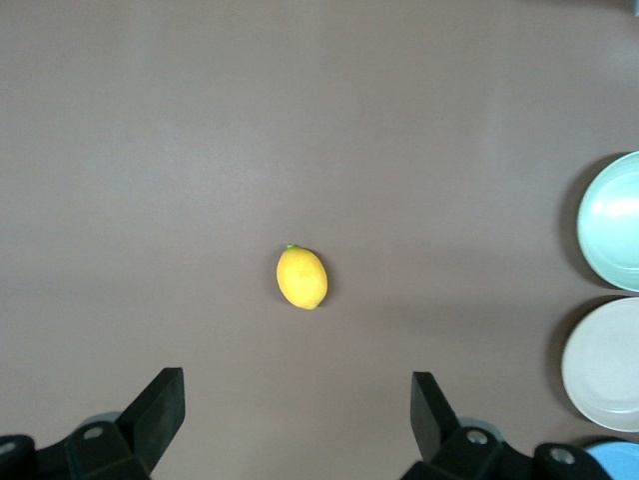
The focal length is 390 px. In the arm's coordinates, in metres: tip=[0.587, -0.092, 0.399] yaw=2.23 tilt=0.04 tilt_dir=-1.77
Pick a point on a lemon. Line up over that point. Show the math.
Lemon: pixel (303, 280)
Spot straight below the gripper: (323, 275)
Error right in the picture ≈ -0.028 m
Error up in the picture ≈ -0.006 m
Picture right, in the arm's axes = (cos(yaw), sin(yaw)) = (cos(2.23), sin(2.23)) = (-0.612, 0.790)
Picture up, in the arm's axes = (-sin(yaw), cos(yaw)) = (-0.790, -0.612)
Move = error right × picture right + error up × picture up = -0.028 × (-0.612, 0.790) + (-0.006) × (-0.790, -0.612) = (0.022, -0.018) m
Goal = tip + move = (0.587, -0.092) + (0.022, -0.018) = (0.609, -0.110) m
Length of the move = √(0.022² + (-0.018)²) = 0.028 m
Lined up to begin with (within 0.02 m)? 0.028 ≥ 0.02, so no
